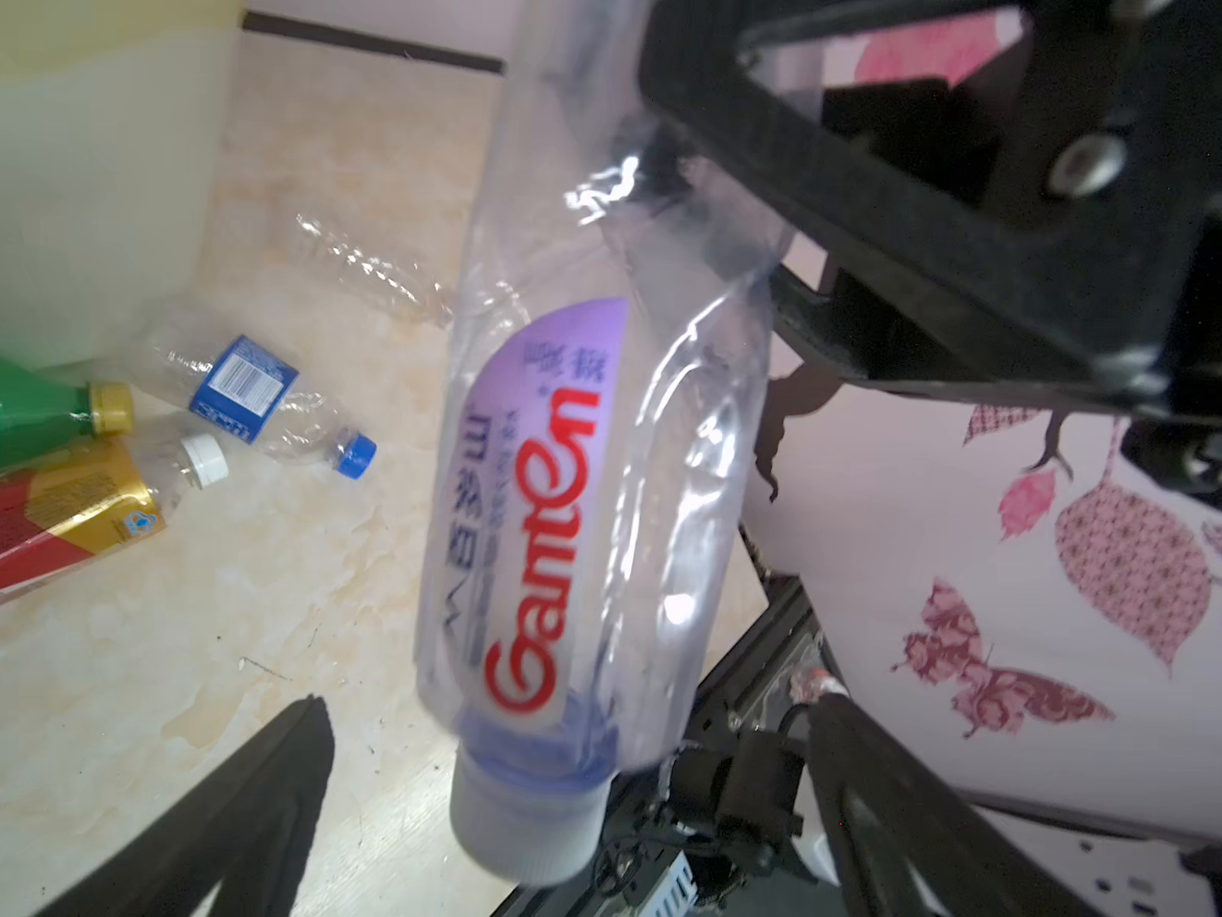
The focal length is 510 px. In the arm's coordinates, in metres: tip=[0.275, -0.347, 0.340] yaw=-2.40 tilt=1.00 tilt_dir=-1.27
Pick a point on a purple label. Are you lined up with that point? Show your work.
Purple label: at (518, 494)
Where the gripper would land if lowered straight down: (560, 733)
Error right in the picture ≈ -0.023 m
Error up in the picture ≈ 0.033 m
Picture right, in the arm's axes = (cos(yaw), sin(yaw)) = (cos(-2.40), sin(-2.40)) = (-0.737, -0.675)
Picture up, in the arm's axes = (-sin(yaw), cos(yaw)) = (0.675, -0.737)
Move = error right · picture right + error up · picture up = -0.023 · (-0.737, -0.675) + 0.033 · (0.675, -0.737) = (0.039, -0.009) m
Target = tip + move = (0.275, -0.347) + (0.039, -0.009) = (0.314, -0.356) m
Distance to move = √(0.039² + (-0.009)²) = 0.040 m
Lined up (within 0.02 m)? 0.040 ≥ 0.02, so no
